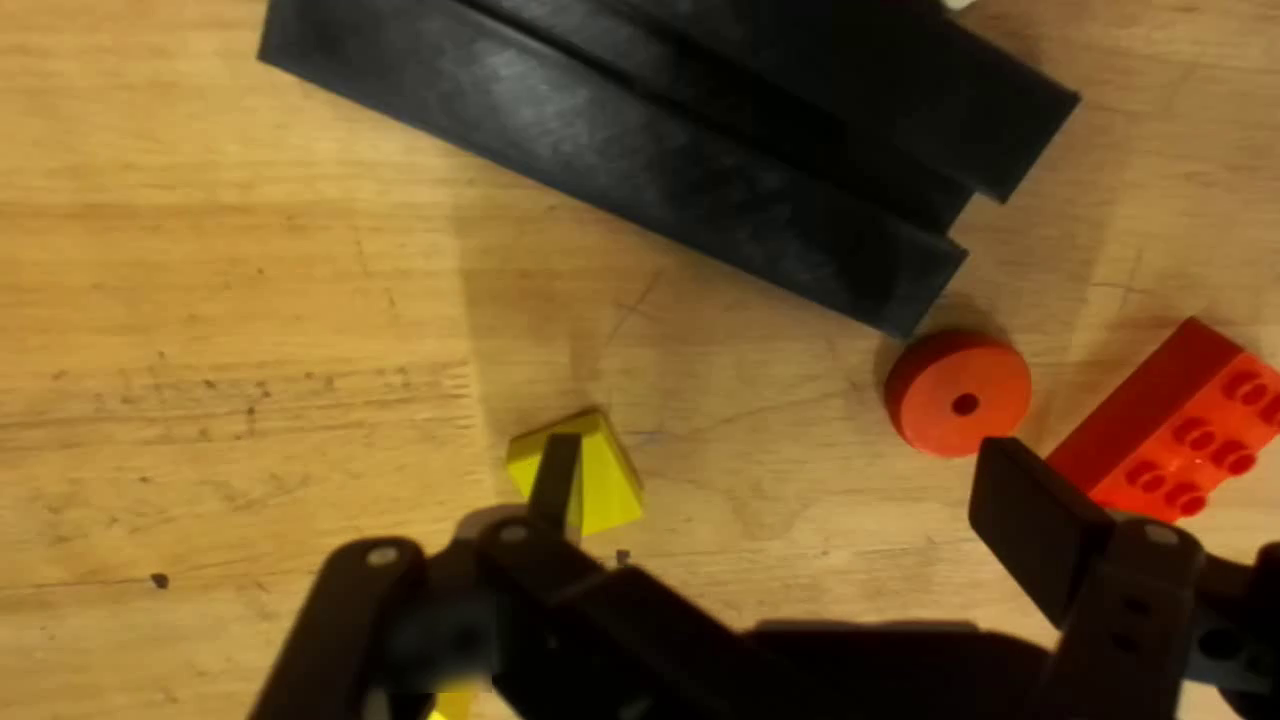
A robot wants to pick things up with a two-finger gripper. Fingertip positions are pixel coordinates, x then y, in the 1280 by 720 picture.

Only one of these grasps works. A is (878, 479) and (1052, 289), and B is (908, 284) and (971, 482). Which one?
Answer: A

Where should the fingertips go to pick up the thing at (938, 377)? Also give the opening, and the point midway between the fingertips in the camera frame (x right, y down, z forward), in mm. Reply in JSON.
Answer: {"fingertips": [[860, 447], [1049, 319]], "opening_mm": 59, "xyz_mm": [84, 6, 200]}

